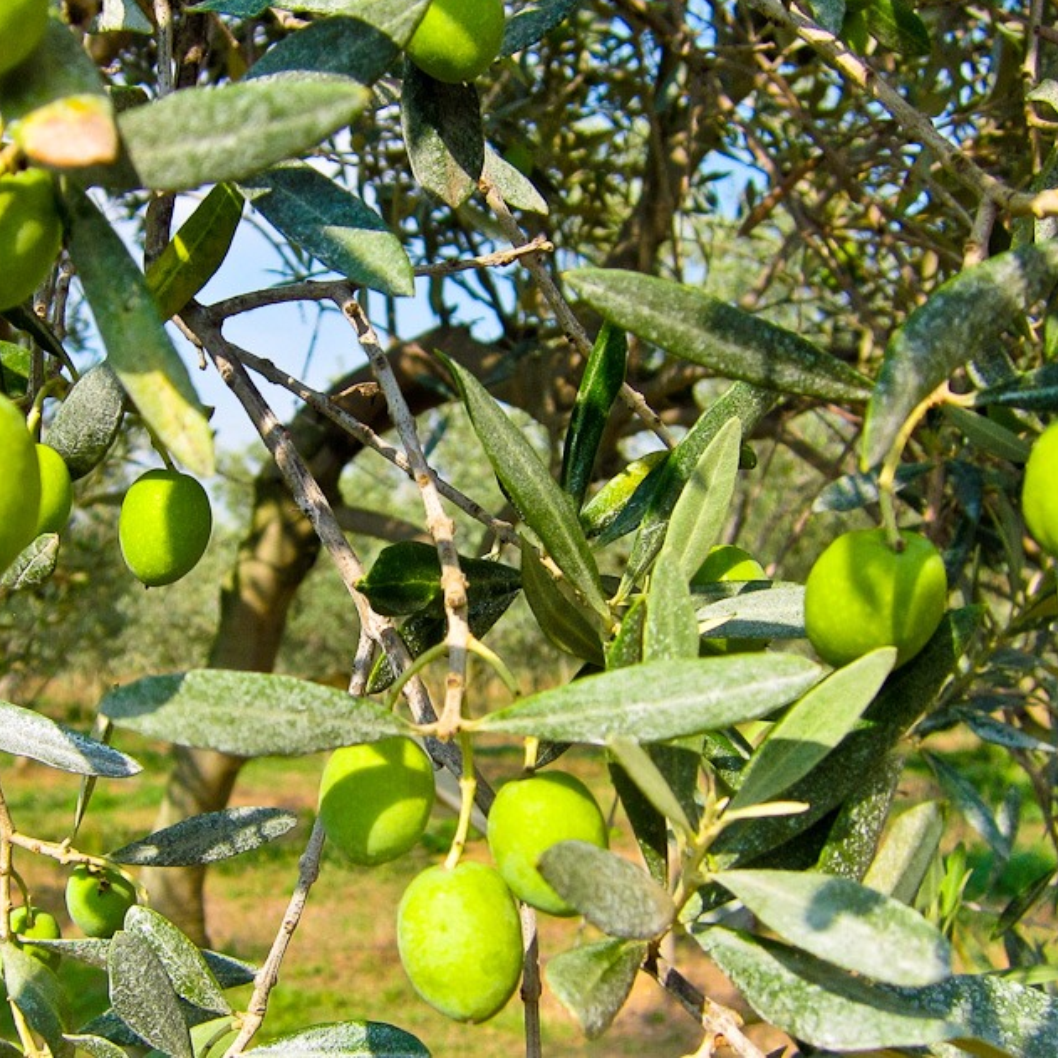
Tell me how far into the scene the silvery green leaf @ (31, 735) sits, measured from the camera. About 0.276 meters
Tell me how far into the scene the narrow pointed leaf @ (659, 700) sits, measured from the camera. About 0.220 meters
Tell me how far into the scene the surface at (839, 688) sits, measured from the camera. About 0.228 meters
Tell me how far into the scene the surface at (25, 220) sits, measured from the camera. About 0.213 meters
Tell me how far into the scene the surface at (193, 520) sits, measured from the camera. About 0.306 meters
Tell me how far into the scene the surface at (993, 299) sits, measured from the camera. About 0.224 meters
